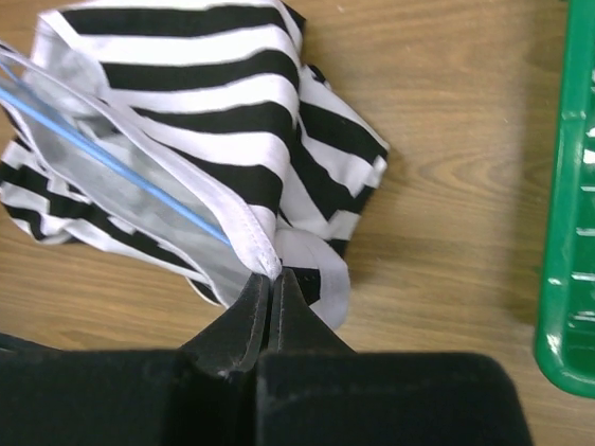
- distance from camera to point [563, 134]? Roughly is fine.
- approximately 7 inches
- Where along the depth axis is point [523, 363], counting from the camera? Roughly is fine.
- approximately 10 inches
- Find the distance between point [150, 88] and point [523, 363]. Roughly is fine.
- approximately 11 inches
- Checking: how far is point [364, 343] from my camera right now? Roughly is fine.
- approximately 11 inches
- For this image, determine the depth of point [336, 107]. Roughly is fine.
- approximately 10 inches
- Point [509, 296] is how far from point [563, 134]? Roughly is fine.
- approximately 4 inches
- Please give distance of point [213, 51] from point [336, 107]. Roughly is fine.
- approximately 3 inches
